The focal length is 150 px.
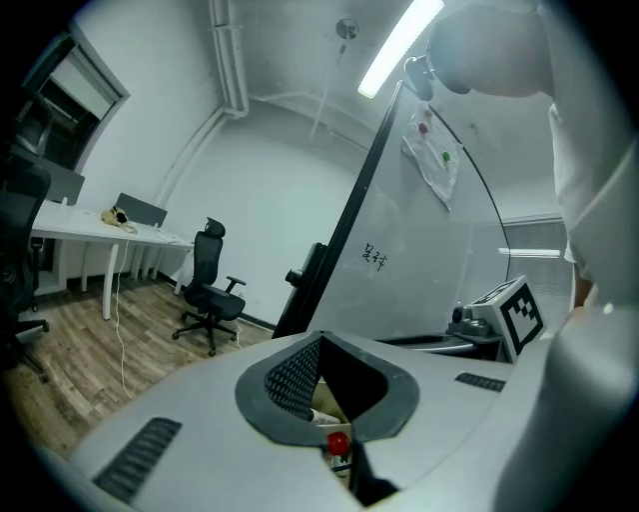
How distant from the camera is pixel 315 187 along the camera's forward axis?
217.1cm

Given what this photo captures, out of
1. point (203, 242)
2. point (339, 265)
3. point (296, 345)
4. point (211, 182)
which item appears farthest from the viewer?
point (211, 182)

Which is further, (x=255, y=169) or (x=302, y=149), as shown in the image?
(x=302, y=149)

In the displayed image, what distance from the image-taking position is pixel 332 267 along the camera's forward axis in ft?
0.716

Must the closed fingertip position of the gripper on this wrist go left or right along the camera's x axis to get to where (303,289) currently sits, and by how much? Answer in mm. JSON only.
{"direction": "left", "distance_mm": 30}

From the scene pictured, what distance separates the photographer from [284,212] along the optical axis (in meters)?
2.075

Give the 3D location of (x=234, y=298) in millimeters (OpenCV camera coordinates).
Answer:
(-903, 426, 1456)

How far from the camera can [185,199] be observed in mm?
1655

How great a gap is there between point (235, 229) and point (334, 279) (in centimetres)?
210.4

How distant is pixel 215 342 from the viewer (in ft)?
3.976

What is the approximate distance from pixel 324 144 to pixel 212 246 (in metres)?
2.288

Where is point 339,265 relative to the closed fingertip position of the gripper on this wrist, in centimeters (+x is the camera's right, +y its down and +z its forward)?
(2.3, -4.3, 11.2)

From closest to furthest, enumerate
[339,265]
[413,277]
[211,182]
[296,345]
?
[296,345], [339,265], [413,277], [211,182]

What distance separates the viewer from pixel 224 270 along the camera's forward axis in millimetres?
1903

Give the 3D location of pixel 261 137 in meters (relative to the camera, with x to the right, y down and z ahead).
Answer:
(-0.897, -1.873, 1.883)

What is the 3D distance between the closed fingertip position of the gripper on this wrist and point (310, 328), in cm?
11.8

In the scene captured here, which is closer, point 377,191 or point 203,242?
point 377,191

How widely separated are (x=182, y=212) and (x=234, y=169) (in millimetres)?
970

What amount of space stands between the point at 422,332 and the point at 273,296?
207.6cm

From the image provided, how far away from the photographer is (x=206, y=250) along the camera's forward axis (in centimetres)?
124.4

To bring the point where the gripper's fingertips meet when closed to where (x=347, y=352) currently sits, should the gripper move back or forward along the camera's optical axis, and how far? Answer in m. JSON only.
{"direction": "back", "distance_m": 0.033}

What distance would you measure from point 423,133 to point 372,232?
1.070 feet

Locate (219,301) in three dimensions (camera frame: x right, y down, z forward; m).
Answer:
(-0.924, 0.398, 1.221)

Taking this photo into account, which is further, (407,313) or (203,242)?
(203,242)

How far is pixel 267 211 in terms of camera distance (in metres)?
2.010

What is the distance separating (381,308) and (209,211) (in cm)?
236.5

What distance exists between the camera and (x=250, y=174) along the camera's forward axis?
1.899m
